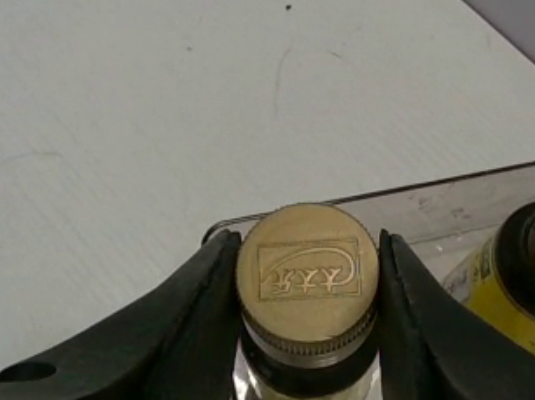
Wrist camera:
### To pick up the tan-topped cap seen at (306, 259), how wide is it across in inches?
~1.0 inches

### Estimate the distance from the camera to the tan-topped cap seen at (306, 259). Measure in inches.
~5.1 inches

